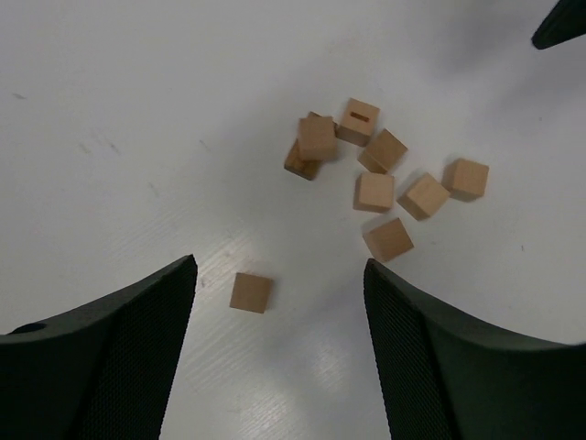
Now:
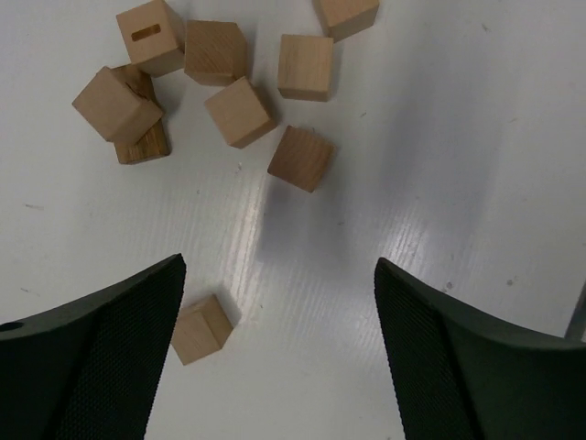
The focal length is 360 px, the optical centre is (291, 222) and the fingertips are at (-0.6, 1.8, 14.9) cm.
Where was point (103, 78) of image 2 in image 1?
[328, 121]
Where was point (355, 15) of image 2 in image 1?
[469, 192]
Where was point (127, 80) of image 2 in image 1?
[334, 131]
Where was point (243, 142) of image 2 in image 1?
[363, 207]
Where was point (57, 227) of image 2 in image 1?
[207, 167]
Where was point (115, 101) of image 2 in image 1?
[323, 135]
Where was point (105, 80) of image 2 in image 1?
[328, 123]
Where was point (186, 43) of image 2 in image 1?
[375, 137]
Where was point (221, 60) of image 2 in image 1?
[388, 159]
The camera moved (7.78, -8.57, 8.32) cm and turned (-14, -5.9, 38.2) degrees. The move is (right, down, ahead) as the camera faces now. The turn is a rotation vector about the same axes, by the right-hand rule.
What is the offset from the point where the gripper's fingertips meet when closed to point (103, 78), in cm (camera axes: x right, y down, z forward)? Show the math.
Same point in image 1: (328, 121)
Lens distortion: small
Corrected for the turn = (328, 121) rotated by (14, 5.9, -38.2) degrees = (260, 8)
Disparity in x = 260 - 103 = 157 px
Pixels from centre = 260 - 291 = -31 px
Depth = (focal length * move right - pixels from centre * move ahead) / disparity = (360 * 7.78 - (-31) * 8.32) / 157 = (2800.8 - (-257.92)) / 157 = 3058.72 / 157 = 19.5 cm
Right of the camera ~ -10.3 cm
Down from the camera ~ -7.9 cm
From the fingertips = (right, down, depth) - fingertips = (-10.3, -7.9, 19.5) - (-0.6, 1.8, 14.9) = (-9.7, -9.7, 4.6) cm
Would closing now pinch that exact spot? no
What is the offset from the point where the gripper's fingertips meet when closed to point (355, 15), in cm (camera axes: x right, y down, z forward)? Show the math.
Same point in image 1: (469, 192)
Lens distortion: small
Corrected for the turn = (469, 192) rotated by (14, 5.9, -38.2) degrees = (437, -34)
Disparity in x = 437 - 355 = 82 px
Pixels from centre = 437 - 291 = 146 px
Depth = (focal length * move right - pixels from centre * move ahead) / disparity = (360 * 7.78 - 146 * 8.32) / 82 = (2800.8 - 1214.72) / 82 = 1586.08 / 82 = 19.3 cm
Right of the camera ~ 3.5 cm
Down from the camera ~ -11.2 cm
From the fingertips = (right, down, depth) - fingertips = (3.5, -11.2, 19.3) - (-0.6, 1.8, 14.9) = (4.1, -13.0, 4.4) cm
Would closing now pinch that exact spot? no
